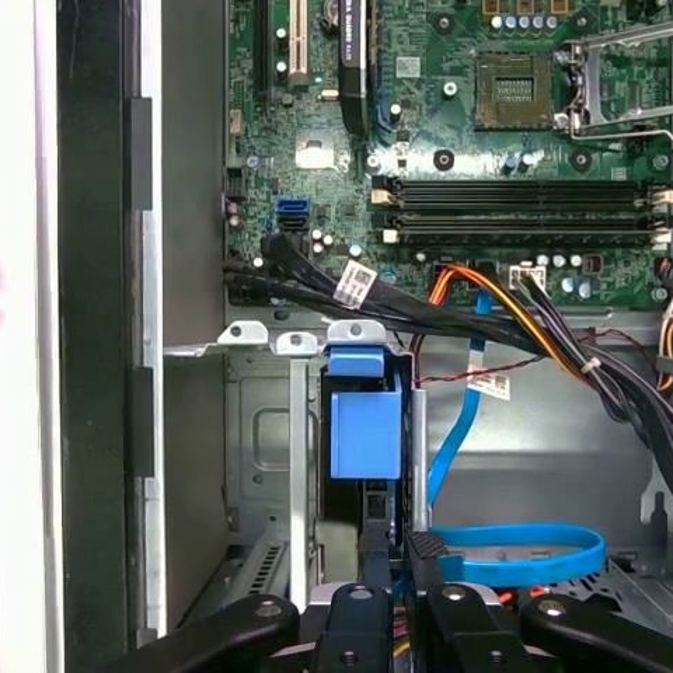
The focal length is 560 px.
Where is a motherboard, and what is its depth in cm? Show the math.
Pixel: (403, 139)
Edge pixels: (229, 149), (672, 155)
Size in pixels = sqrt((672 - 229)^2 + (155 - 149)^2) = 443 px
Actual size: about 24.4 cm
Depth = focal length * actual size / size in pixels = 560 * 24.4 / 443 = 30.8 cm
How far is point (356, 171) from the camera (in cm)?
30.7
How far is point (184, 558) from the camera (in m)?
0.237
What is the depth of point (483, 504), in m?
0.327
